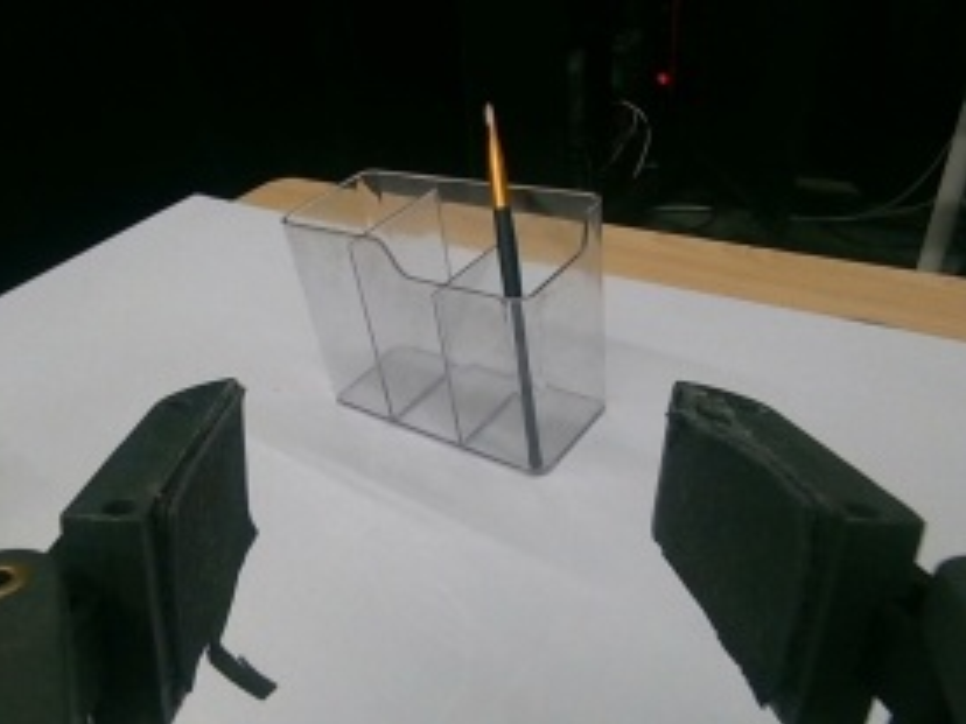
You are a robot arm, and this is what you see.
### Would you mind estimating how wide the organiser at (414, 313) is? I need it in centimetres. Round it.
13 centimetres.

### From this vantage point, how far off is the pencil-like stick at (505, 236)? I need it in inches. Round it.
12 inches.

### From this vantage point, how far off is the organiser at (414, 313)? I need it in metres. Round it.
0.31 metres.

